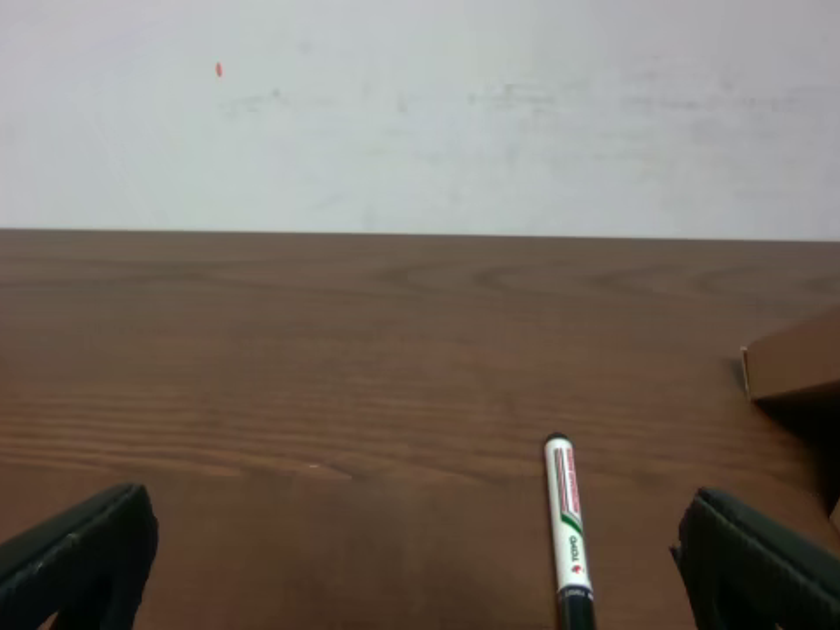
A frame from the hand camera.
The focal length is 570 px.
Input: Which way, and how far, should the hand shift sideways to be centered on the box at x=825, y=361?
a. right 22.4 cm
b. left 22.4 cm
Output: a.
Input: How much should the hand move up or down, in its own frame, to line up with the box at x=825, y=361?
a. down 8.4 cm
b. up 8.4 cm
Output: a.
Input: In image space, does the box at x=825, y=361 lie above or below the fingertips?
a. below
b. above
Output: b.
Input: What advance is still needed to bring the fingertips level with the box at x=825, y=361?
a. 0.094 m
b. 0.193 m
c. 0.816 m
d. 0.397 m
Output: b.
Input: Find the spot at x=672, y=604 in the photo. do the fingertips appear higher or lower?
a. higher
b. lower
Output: a.
